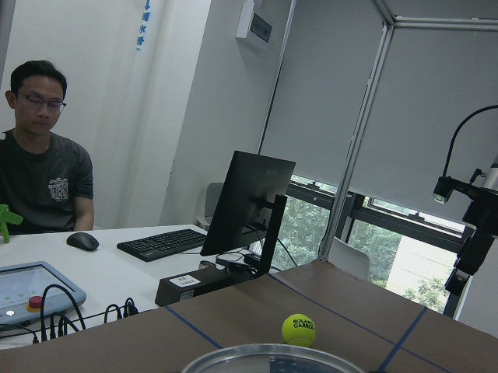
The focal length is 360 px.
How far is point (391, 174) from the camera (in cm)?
251.9
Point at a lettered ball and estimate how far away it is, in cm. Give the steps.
Pixel: (298, 326)
Edge pixels: (282, 330), (315, 330)
Span in pixels = 315 - 282 = 33 px
Physical span ≈ 6.6 cm
Distance from the camera = focal length * physical span / span in pixels = 360 * 6.6 / 33 = 72.0 cm
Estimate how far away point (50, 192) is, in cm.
145.6
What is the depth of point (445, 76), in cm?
235.0
